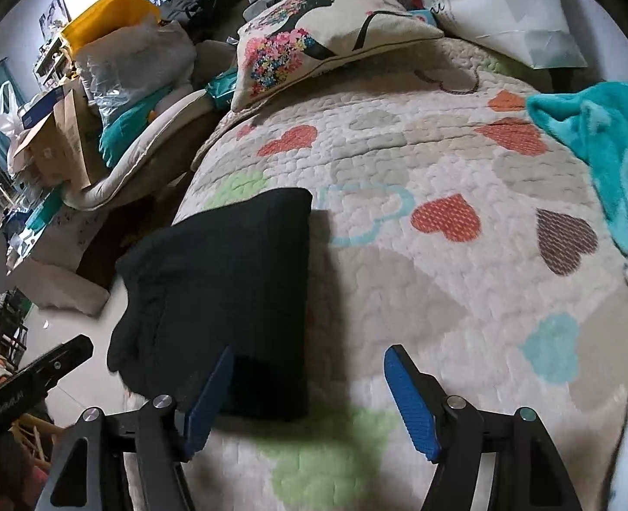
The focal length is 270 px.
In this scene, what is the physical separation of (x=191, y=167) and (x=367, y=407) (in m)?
0.559

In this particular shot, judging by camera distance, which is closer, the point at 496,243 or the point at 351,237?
the point at 496,243

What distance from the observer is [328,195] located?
0.272 metres

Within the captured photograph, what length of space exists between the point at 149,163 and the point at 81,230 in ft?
2.315

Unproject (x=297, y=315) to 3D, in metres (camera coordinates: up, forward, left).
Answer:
(-0.035, 0.153, 0.010)

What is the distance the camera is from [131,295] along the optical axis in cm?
20.0

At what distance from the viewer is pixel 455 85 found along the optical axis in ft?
1.081

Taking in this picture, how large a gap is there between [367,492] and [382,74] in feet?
1.760

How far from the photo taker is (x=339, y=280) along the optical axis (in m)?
0.208

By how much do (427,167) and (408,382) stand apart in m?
0.234

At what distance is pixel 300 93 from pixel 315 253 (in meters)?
0.345

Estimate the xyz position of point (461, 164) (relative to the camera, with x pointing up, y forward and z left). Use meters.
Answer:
(0.099, 0.240, -0.155)

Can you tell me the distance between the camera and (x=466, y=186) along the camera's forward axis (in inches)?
8.78

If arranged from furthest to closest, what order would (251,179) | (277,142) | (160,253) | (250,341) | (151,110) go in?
1. (151,110)
2. (277,142)
3. (251,179)
4. (160,253)
5. (250,341)

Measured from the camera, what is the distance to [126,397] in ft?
0.670

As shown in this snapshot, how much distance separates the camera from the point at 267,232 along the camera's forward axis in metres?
0.181

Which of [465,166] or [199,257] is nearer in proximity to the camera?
[199,257]

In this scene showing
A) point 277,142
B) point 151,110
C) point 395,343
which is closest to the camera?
point 395,343

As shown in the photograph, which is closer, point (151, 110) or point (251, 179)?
point (251, 179)

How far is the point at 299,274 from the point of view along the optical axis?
0.568 feet

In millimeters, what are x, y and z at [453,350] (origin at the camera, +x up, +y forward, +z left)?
(-59, 147, -91)

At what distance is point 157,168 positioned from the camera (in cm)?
51.2

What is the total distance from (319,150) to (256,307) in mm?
244
